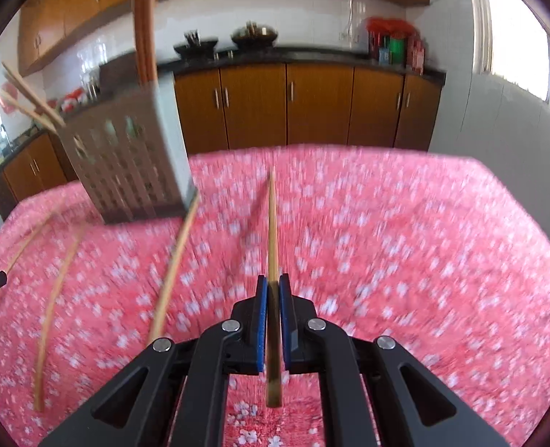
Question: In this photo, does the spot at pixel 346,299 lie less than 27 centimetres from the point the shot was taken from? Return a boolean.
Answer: True

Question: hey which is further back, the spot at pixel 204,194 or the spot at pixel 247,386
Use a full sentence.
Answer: Checking the spot at pixel 204,194 against the spot at pixel 247,386, the farther from the camera turns out to be the spot at pixel 204,194.

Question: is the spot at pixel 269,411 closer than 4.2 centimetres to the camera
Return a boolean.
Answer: False

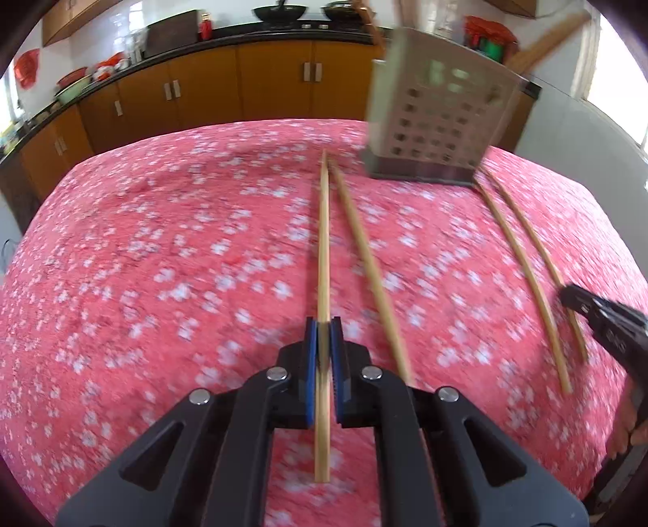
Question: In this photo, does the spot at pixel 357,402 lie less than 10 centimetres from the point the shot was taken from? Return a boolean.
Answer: True

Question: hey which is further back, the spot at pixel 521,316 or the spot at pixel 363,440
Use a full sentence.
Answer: Checking the spot at pixel 521,316 against the spot at pixel 363,440, the farther from the camera turns out to be the spot at pixel 521,316.

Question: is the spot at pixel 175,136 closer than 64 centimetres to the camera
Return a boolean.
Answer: True

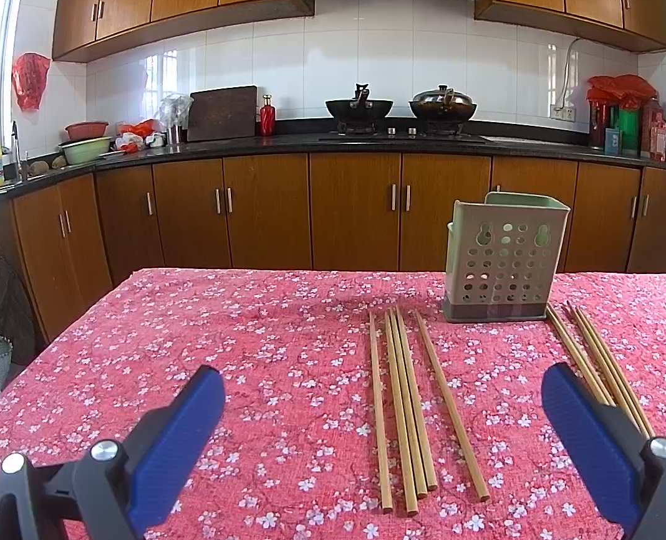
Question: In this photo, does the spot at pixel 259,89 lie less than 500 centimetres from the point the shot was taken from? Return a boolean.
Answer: True

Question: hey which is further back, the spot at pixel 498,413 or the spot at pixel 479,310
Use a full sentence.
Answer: Checking the spot at pixel 498,413 against the spot at pixel 479,310, the farther from the camera turns out to be the spot at pixel 479,310.

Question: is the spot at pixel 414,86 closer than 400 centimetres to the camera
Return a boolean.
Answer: True

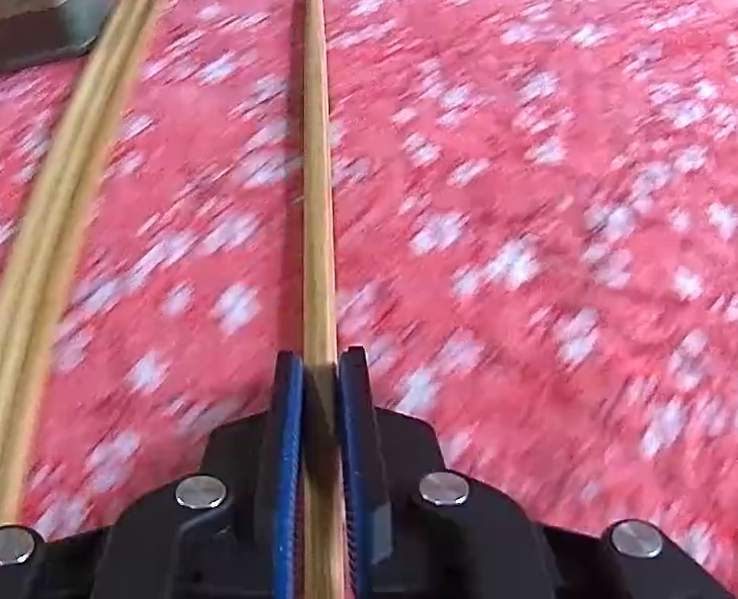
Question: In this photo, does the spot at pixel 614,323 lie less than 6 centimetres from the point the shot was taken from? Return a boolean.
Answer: False

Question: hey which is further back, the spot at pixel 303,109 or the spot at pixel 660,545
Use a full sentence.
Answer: Checking the spot at pixel 303,109 against the spot at pixel 660,545, the farther from the camera turns out to be the spot at pixel 303,109.

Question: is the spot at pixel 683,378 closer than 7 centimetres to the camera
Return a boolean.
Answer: False

